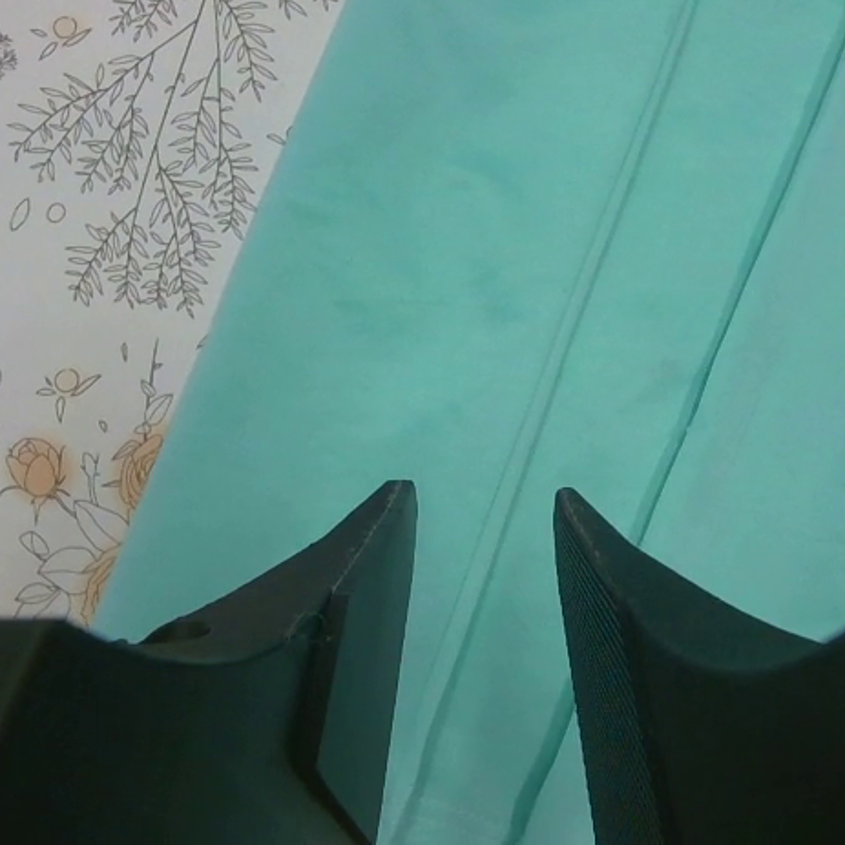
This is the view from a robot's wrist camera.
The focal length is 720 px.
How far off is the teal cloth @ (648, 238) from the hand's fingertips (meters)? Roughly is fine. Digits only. 0.14
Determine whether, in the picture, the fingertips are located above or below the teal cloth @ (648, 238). below
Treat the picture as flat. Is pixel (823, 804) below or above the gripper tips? below
